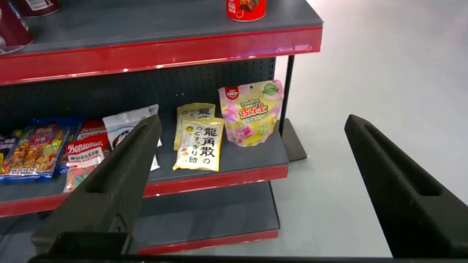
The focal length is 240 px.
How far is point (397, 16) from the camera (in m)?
2.18
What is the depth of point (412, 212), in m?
0.08
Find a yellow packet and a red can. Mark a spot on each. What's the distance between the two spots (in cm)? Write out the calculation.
Yellow packet: at (199, 152), depth: about 71.3 cm
Red can: at (252, 12), depth: about 37.7 cm
Offset in the image plane: about 28.3 cm
Depth offset = 71.3 - 37.7 = 33.6 cm
Distance = sqrt(offset in the image plane^2 + depth offset^2) = sqrt(28.3^2 + 33.6^2) = 43.9 cm
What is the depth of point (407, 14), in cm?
218.6
